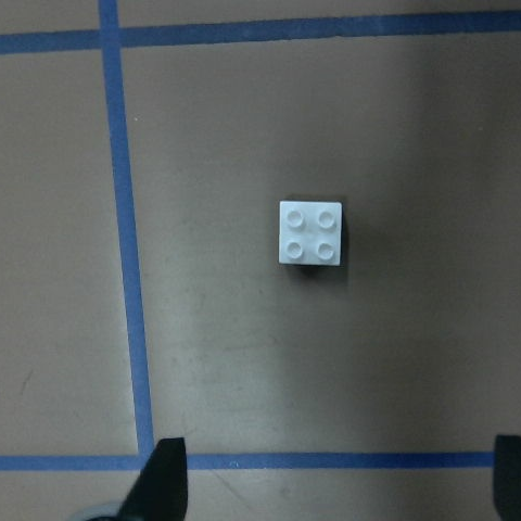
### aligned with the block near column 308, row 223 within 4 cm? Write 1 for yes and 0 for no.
0

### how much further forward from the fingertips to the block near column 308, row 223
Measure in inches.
In the gripper's forward direction, the gap from the tips to the block near column 308, row 223 measures 4.9 in.

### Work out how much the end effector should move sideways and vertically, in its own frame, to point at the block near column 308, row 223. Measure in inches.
In the gripper frame, pointing the fingers straight at the block near column 308, row 223 calls for a shift of 0.4 in left and 2.6 in up.

